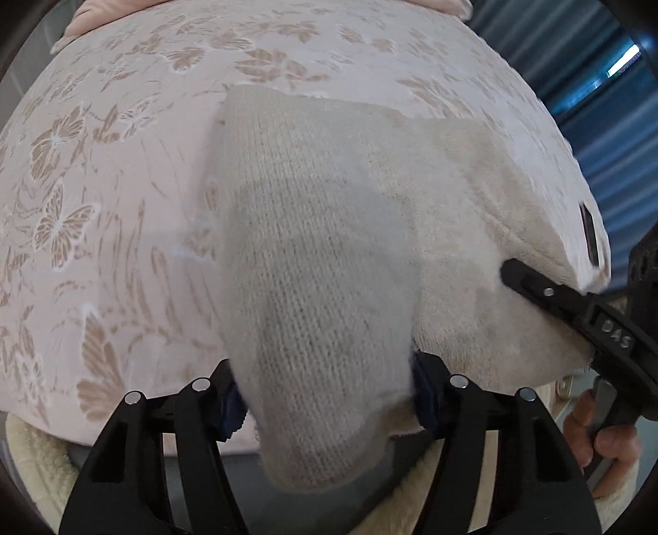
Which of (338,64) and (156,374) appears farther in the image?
(338,64)

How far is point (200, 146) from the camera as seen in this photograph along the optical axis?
0.653 feet

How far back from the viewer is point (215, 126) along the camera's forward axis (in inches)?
8.15

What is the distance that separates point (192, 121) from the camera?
8.07 inches

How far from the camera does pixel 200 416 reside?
0.201 feet

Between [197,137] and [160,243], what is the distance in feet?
0.372

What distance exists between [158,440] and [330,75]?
38.6 cm

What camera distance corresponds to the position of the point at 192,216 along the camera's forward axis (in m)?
0.182

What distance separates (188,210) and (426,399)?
207 mm

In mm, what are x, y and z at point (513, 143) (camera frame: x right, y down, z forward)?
(359, -240, 349)

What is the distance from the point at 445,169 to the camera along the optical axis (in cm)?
25.1

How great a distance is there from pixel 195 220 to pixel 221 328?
88 mm

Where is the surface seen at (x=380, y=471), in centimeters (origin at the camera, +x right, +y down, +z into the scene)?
(5.2, 20.0, 18.7)

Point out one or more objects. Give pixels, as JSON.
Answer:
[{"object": "cream knit garment", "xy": [329, 231]}, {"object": "pink bedspread", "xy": [103, 206]}]

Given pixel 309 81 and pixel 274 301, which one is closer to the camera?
pixel 274 301

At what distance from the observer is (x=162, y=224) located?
6.83 inches

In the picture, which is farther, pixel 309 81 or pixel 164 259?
pixel 309 81

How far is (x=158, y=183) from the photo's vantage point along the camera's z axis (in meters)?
0.181
